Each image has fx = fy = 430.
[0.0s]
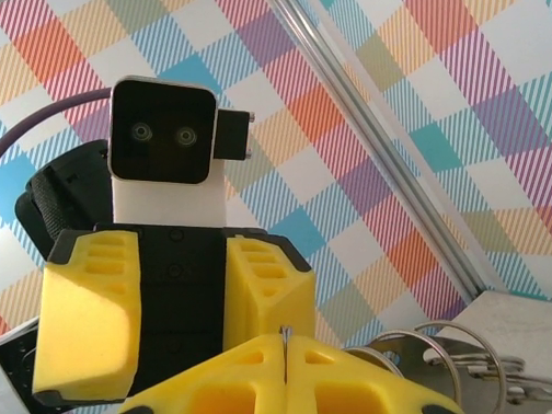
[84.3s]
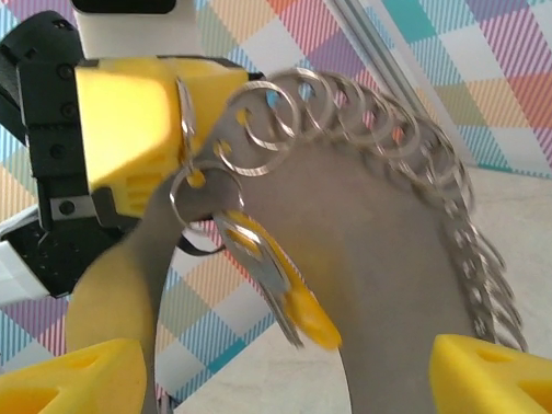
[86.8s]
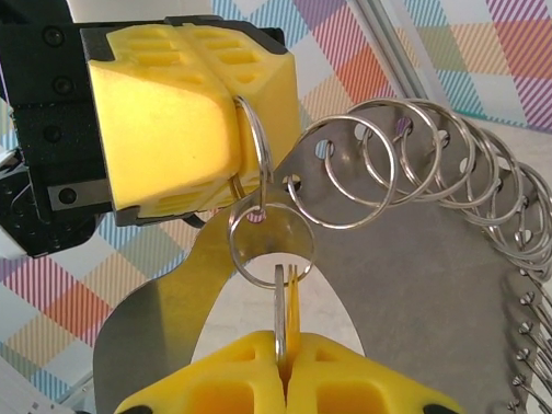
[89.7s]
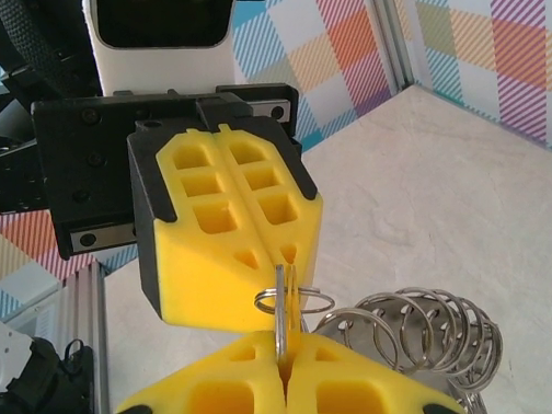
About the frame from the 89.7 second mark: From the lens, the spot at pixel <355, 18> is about 79.7cm away.
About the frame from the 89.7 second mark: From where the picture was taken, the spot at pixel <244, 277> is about 10.4cm away.
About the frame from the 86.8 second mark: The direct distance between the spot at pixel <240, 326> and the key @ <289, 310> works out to 63.0cm.
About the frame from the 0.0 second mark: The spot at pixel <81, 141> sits 74.6cm from the camera.
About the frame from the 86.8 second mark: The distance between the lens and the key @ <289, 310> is 8.7cm.
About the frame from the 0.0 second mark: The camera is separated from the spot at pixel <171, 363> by 17.2cm.
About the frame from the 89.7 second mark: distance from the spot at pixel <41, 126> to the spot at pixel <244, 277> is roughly 8.4cm
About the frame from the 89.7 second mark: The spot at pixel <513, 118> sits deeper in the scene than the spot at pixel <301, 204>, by 52.9cm.
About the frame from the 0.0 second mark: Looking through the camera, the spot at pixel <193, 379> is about 7.3cm away.
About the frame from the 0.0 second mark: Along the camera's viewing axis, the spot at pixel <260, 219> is 80.5cm out.
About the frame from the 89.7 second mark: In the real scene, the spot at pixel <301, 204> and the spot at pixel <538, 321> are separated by 43.3cm, point to point.
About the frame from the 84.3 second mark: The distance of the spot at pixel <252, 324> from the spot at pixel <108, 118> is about 79.5cm.
